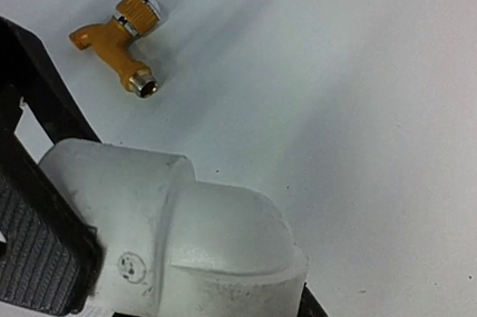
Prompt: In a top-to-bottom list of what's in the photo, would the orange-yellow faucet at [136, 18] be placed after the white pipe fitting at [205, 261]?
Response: no

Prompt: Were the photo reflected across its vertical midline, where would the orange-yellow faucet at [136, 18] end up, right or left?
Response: right

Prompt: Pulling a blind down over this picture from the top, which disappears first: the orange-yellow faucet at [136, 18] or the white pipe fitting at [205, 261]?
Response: the orange-yellow faucet

